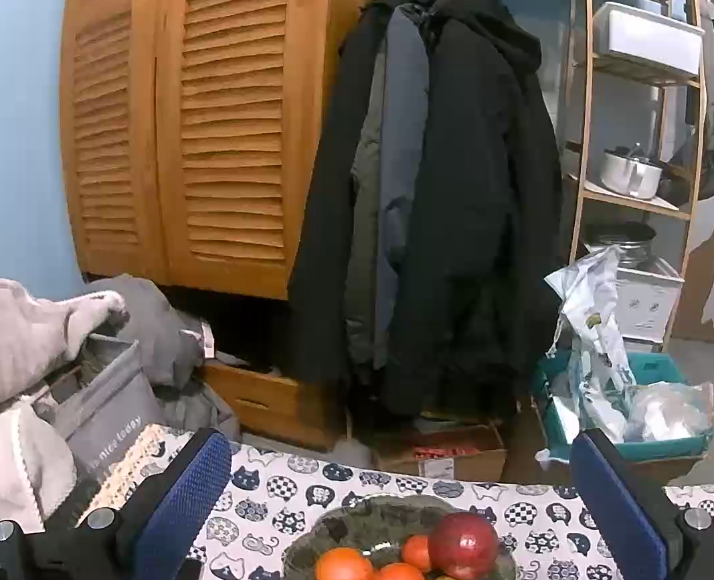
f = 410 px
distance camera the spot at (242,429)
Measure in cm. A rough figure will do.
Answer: About 104 centimetres.
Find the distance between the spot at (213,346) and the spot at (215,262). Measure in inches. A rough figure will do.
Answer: About 10 inches.
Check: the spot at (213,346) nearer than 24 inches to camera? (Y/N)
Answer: N.
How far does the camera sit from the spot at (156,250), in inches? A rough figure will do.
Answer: About 35 inches.
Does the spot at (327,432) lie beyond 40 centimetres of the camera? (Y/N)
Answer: Y.
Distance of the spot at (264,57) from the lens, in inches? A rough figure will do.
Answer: About 25 inches.
